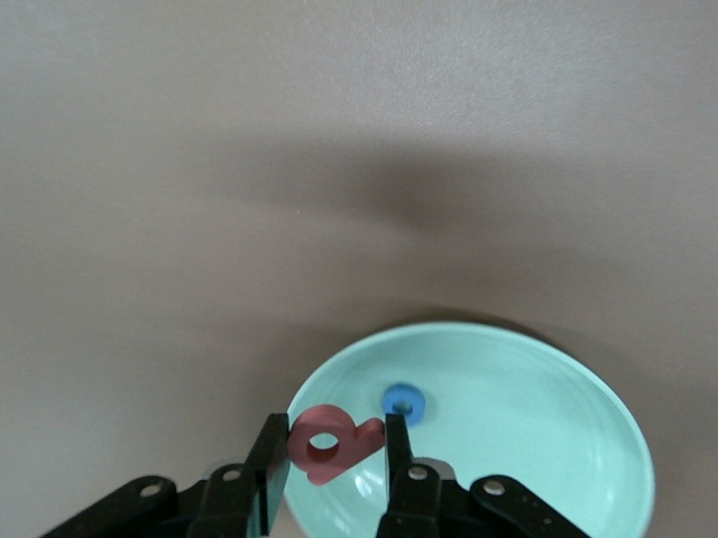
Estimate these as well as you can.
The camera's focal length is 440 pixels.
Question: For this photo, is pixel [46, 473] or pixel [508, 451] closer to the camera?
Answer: Pixel [508, 451]

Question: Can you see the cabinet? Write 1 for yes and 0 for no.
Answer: 0

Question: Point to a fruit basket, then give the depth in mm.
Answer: I can't answer that: there isn't a fruit basket in the photo.

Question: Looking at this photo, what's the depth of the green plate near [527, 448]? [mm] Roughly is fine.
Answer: 245 millimeters

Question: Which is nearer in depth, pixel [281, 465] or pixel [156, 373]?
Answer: Pixel [281, 465]

